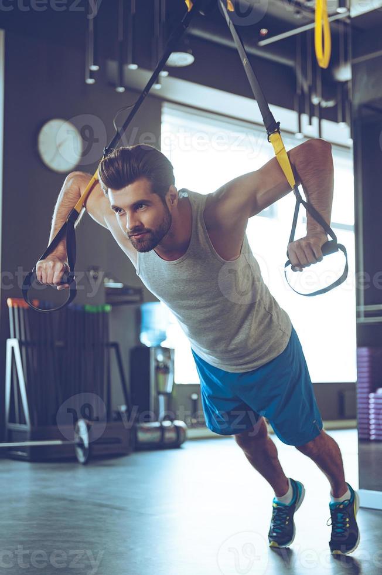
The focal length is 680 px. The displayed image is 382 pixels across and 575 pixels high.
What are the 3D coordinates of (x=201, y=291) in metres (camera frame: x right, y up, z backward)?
(0.03, -0.01, -1.96)

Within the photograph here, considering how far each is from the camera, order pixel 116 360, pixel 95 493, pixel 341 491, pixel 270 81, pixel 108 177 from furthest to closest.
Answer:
pixel 270 81
pixel 116 360
pixel 95 493
pixel 341 491
pixel 108 177

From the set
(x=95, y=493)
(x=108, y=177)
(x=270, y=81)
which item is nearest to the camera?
(x=108, y=177)

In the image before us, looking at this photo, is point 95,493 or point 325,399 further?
point 325,399

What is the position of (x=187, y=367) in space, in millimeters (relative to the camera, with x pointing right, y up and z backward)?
(-33, -824, -7055)

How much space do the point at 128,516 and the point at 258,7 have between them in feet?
16.4

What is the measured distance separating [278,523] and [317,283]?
11.4ft

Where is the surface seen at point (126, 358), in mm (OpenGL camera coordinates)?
(-593, -653, -6289)

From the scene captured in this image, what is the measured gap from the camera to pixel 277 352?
2.11m

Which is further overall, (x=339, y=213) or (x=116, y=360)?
(x=339, y=213)

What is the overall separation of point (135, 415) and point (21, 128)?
8.53 feet

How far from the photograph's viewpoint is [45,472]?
14.2 feet

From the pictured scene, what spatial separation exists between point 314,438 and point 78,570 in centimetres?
83

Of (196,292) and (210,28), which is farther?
(210,28)

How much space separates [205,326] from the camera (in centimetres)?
203

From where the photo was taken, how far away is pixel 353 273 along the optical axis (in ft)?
11.7

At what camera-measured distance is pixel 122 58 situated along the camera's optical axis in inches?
157

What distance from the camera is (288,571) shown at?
1.97m

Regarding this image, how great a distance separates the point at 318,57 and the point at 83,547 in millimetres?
1760

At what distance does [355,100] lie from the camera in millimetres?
3281

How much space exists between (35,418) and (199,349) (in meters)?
3.36

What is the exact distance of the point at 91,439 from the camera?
192 inches

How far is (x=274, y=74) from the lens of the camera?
7.48m
